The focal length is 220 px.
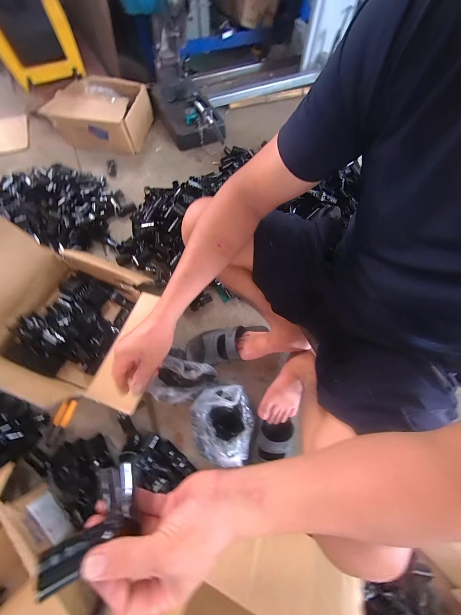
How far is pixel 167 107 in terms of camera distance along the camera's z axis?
3.473 feet

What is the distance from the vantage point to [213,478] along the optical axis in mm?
248

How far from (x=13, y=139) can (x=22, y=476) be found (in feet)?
4.651

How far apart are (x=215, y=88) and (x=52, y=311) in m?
1.527

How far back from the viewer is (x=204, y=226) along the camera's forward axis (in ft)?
1.091

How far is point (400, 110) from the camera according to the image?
7.30 inches

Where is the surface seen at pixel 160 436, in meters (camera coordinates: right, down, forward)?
(-0.199, 0.364, 0.618)

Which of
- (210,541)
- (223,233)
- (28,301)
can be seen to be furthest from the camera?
(28,301)

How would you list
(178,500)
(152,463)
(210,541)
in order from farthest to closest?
(152,463)
(178,500)
(210,541)

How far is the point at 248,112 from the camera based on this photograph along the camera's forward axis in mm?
1179

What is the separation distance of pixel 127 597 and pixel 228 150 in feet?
4.355

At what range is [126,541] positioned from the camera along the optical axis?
0.199m

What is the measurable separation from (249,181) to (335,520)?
0.418m

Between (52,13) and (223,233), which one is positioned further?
(52,13)

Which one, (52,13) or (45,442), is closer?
(45,442)

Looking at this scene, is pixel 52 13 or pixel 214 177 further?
pixel 52 13

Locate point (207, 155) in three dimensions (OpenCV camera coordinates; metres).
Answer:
(-0.110, -0.734, 1.053)

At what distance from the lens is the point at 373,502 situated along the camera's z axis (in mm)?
218

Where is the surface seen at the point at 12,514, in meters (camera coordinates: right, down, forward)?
(-0.434, 0.412, 0.435)

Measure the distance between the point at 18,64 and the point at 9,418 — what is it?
1.556 meters

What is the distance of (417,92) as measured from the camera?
0.173m

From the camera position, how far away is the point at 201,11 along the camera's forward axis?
1.169m

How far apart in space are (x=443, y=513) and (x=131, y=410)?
521mm
